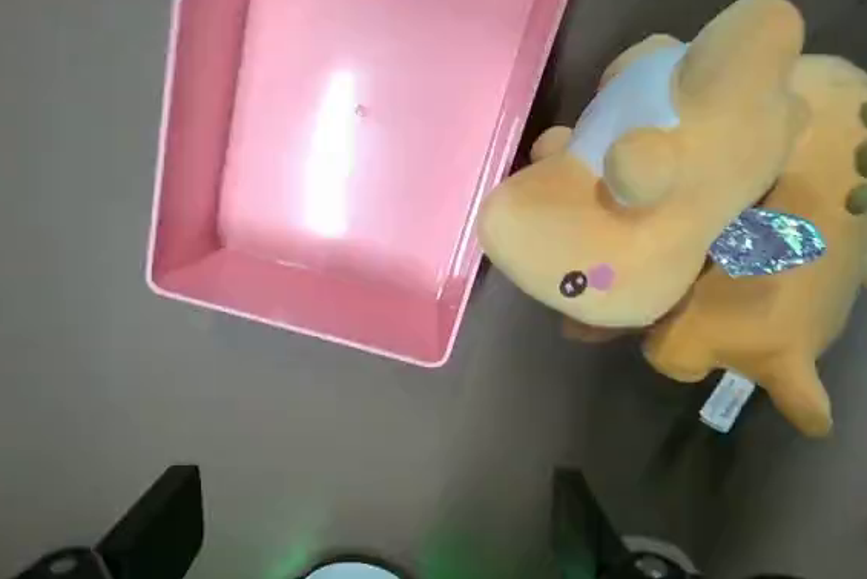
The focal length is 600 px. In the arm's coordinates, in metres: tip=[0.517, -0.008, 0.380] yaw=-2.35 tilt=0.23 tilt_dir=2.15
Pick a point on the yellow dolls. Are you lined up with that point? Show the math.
Yellow dolls: at (656, 212)
Spot straight below the gripper: (432, 188)
Gap right in the image ≈ 0.135 m
Gap up in the image ≈ 0.020 m, ignoring height (the point only appears below the landing spot because of the viewpoint)
Image right, in the arm's axes = (cos(yaw), sin(yaw)) = (cos(-2.35), sin(-2.35)) = (-0.703, -0.711)
Image up, in the arm's axes = (-sin(yaw), cos(yaw)) = (0.711, -0.703)
Move = gap right × image right + gap up × image up = 0.135 × (-0.703, -0.711) + 0.020 × (0.711, -0.703) = (-0.081, -0.110) m
Target = tip + move = (0.517, -0.008) + (-0.081, -0.110) = (0.436, -0.118) m
Length of the move = √((-0.081)² + (-0.110)²) = 0.137 m
Lined up (within 0.02 m)? 0.137 ≥ 0.02, so no
